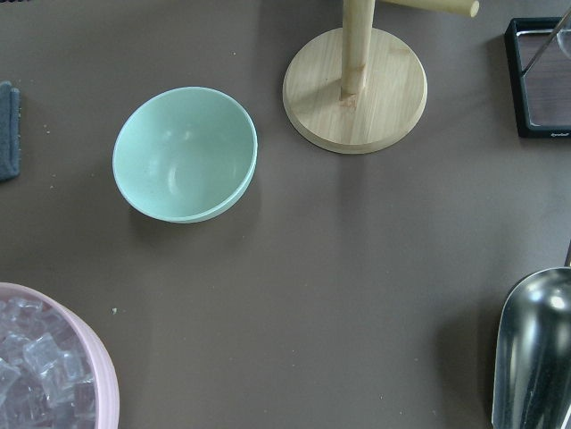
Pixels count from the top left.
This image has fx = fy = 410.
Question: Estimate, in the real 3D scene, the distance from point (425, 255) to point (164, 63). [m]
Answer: 0.356

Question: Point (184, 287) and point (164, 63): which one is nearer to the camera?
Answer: point (184, 287)

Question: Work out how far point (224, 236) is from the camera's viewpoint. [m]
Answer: 0.405

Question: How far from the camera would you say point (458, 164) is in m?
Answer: 0.404

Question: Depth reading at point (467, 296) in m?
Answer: 0.365

